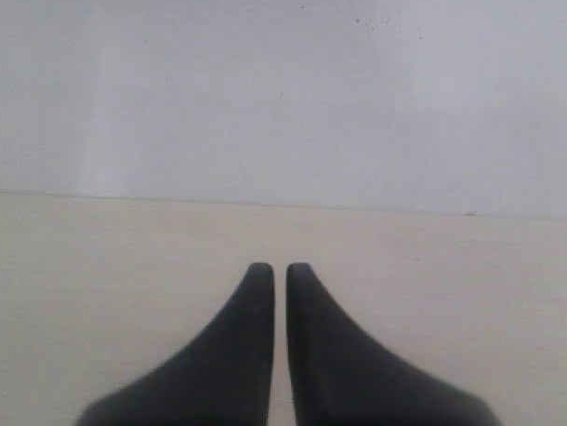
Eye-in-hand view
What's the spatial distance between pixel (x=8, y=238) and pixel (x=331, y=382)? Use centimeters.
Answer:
60.9cm.
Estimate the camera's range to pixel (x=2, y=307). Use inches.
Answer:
17.9in.
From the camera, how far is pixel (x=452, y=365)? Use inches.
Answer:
17.0in.
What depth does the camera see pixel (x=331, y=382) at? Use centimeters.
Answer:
6.2cm.
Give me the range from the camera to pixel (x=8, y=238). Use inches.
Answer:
22.3in.
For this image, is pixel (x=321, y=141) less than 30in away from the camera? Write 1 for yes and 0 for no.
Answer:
1
